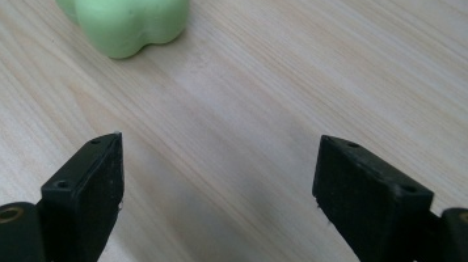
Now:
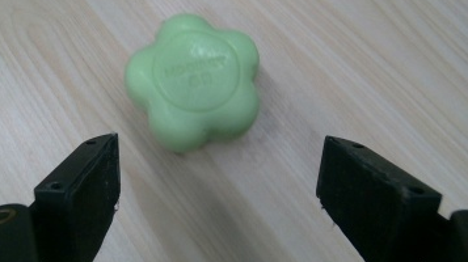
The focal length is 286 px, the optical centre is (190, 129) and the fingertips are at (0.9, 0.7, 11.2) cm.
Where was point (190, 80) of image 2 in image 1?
out of view
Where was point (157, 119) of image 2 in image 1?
[82, 7]
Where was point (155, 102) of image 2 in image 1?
out of view
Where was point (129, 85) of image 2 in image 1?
out of view
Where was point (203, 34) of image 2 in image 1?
out of view
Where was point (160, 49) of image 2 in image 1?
out of view
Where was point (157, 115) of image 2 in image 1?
[82, 4]
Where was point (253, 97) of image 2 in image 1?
out of view
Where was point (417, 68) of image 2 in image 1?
out of view
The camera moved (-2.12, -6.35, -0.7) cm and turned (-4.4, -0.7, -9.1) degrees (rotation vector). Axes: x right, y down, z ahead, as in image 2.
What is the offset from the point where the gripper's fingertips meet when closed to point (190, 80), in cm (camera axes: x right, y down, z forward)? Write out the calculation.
In image 1: out of view, so can't triangulate
Depth ~ 12.5 cm
Right of the camera = (x - centre x) * depth / focal length = (190 - 190) * 12.5 / 286 = 0.0 cm
Down from the camera = (y - centre y) * depth / focal length = (80 - 129) * 12.5 / 286 = -2.1 cm
Offset = (right, down, depth) - fingertips = (0.0, -2.1, 12.5) - (0.9, 0.7, 11.2) = (-0.9, -2.8, 1.3) cm
Between the fingers? no
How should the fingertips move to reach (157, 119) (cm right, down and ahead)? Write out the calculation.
In image 1: (82, 7)
Lens distortion: small
With the camera's turn undone = (82, 7) rotated by (4.4, 0.7, 9.1) degrees = (105, -35)
Shift in y = -35 - 119 = -154 px
Pixels from centre = -35 - 129 = -164 px
Depth = (focal length * move down - pixels from centre * move ahead) / shift = (286 * (-6.35) - (-164) * (-0.7)) / (-154) = (-1816.1 - 114.8) / (-154) = -1930.9 / (-154) = 12.5 cm
Right of the camera = (x - centre x) * depth / focal length = (157 - 190) * 12.5 / 286 = -1.4 cm
Down from the camera = (y - centre y) * depth / focal length = (119 - 129) * 12.5 / 286 = -0.4 cm
Offset = (right, down, depth) - fingertips = (-1.4, -0.4, 12.5) - (0.9, 0.7, 11.2) = (-2.3, -1.1, 1.3) cm
Between the fingers? no
